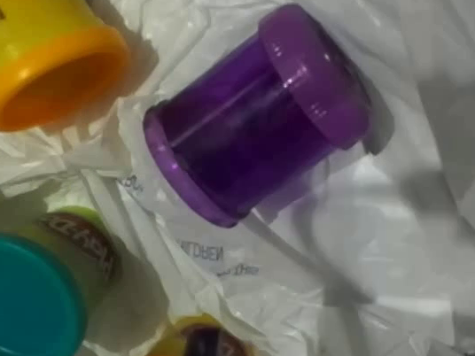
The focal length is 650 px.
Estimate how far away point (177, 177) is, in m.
0.191
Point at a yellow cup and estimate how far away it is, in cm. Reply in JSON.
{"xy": [46, 55], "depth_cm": 18.6}
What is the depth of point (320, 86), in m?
0.176
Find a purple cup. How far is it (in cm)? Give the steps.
Pixel: (275, 110)
Endpoints: (175, 189), (343, 54)
Size in the image = √((343 - 175)² + (189 - 54)²) = 216 px
Physical size ≈ 6.2 cm
Depth = focal length × physical size / size in the image = 650 × 6.2 / 216 = 18.7 cm
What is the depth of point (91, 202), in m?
0.236
